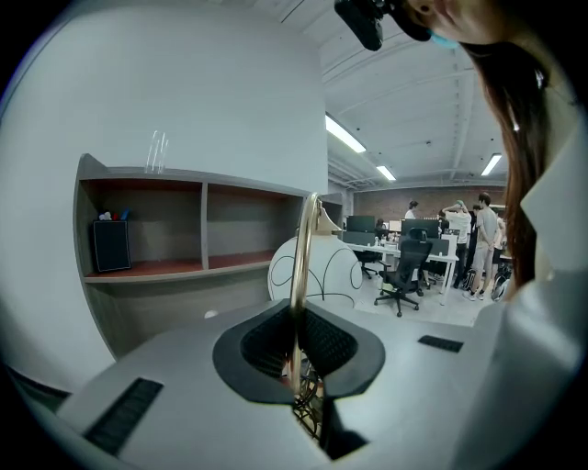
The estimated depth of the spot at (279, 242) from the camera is 0.5 metres.
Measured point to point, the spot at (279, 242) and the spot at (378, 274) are 2.6 metres apart.
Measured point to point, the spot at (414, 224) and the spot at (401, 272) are 0.7 metres apart.
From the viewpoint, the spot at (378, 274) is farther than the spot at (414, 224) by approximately 0.9 metres.
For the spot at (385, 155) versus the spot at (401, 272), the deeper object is the spot at (385, 155).
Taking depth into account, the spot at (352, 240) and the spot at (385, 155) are 2.0 metres apart.
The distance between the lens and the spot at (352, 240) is 2.3 metres.
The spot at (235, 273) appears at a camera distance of 0.4 metres.
